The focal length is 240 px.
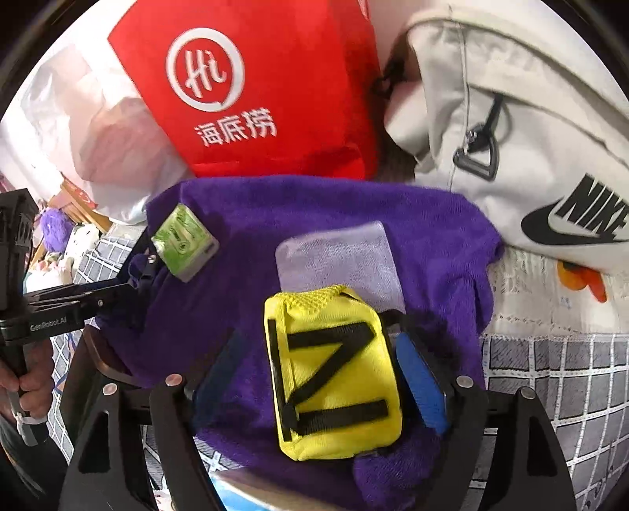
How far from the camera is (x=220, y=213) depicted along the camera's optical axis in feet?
0.808

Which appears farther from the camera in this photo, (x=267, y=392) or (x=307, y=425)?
(x=267, y=392)

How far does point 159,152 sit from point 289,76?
22.5cm

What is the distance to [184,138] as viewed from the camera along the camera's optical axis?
0.212m

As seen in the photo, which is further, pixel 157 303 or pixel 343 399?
pixel 157 303

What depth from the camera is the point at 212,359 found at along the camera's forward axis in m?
0.080

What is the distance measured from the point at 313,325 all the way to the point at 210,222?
0.180m

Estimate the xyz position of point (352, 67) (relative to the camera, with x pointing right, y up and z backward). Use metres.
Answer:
(0.023, 0.138, -0.124)

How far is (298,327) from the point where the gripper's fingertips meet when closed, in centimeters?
1.9

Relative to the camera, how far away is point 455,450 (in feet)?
0.135

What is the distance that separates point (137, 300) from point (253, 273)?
0.481 feet

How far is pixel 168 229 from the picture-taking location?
0.217m

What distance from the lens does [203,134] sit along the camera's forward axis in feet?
0.652

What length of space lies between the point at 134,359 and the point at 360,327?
0.195 meters

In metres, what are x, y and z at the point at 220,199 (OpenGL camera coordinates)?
(-0.108, 0.075, -0.243)

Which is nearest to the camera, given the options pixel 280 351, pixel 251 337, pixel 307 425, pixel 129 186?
pixel 307 425

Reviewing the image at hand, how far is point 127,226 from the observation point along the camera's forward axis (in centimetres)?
31.7

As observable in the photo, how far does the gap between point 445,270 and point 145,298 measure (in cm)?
28.4

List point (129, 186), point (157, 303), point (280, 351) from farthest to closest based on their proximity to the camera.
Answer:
1. point (129, 186)
2. point (157, 303)
3. point (280, 351)

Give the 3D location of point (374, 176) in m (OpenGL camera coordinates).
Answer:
(0.051, 0.086, -0.213)

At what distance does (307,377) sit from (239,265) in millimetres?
121

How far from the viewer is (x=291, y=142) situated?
182 millimetres

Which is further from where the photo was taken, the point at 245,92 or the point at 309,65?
the point at 245,92

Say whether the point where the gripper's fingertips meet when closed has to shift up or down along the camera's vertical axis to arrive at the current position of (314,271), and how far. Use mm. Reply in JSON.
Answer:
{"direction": "up", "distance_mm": 34}

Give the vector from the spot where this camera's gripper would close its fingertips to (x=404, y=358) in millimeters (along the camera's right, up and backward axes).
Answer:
(36, -4, 32)

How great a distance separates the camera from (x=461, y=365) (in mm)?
105

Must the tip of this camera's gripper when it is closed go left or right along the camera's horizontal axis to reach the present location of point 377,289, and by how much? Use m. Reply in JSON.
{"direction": "right", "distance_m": 0.039}
